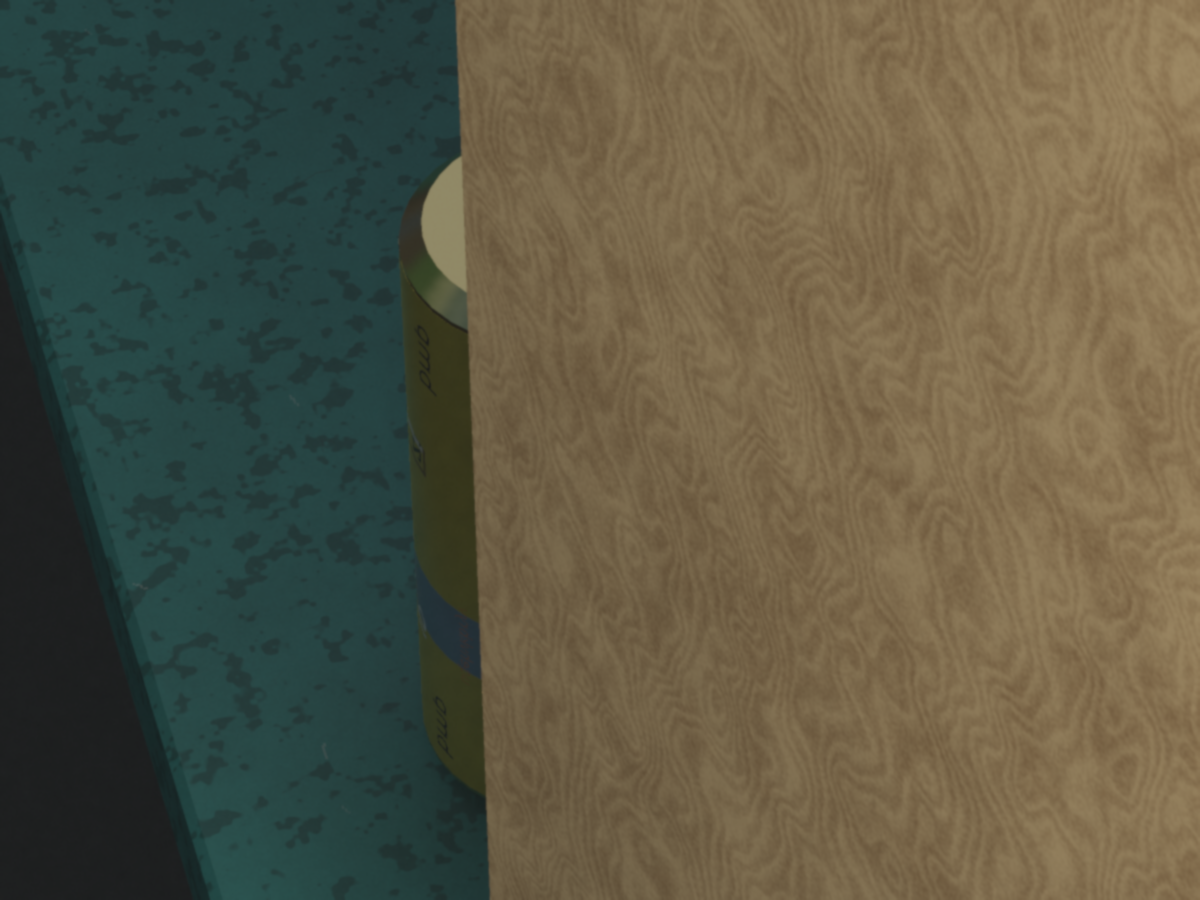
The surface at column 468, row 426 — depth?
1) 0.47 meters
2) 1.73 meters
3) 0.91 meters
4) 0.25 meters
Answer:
3) 0.91 meters
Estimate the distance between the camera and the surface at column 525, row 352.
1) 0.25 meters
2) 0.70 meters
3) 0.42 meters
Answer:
2) 0.70 meters
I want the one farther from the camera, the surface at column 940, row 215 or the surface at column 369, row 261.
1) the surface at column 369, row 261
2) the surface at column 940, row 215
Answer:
1) the surface at column 369, row 261
